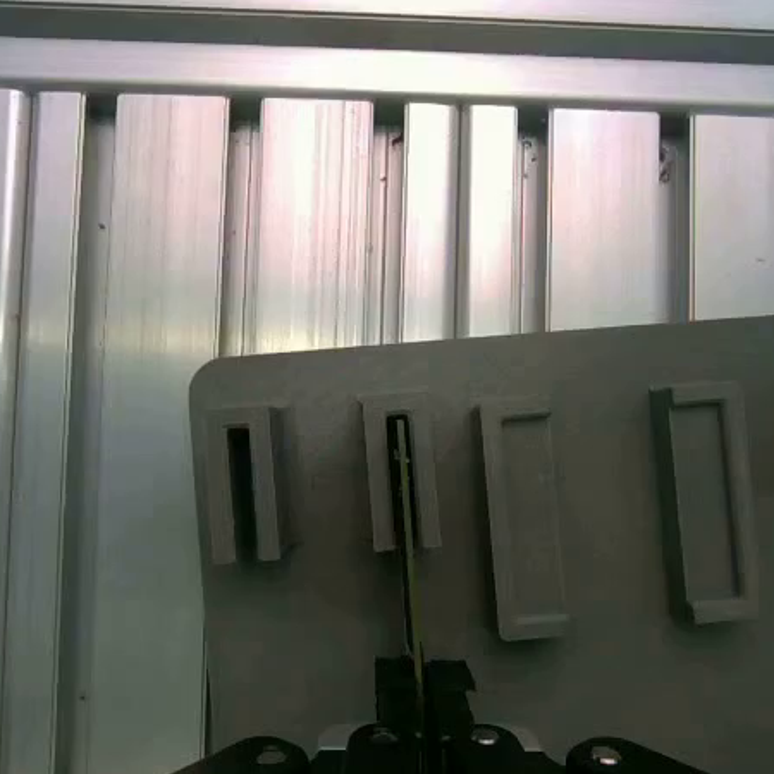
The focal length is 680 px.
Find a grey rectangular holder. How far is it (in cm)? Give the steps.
Location: (700, 432)
Opposite edges: (695, 384), (717, 621)
Size in the image = sqrt((717 - 695)**2 + (621 - 384)**2) = 238 px
Actual size ~ 5.8 cm
Depth = focal length * actual size / size in the image = 680 * 5.8 / 238 = 16.6 cm
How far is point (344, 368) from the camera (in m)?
0.18
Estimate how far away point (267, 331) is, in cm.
18.5
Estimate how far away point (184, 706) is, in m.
0.18
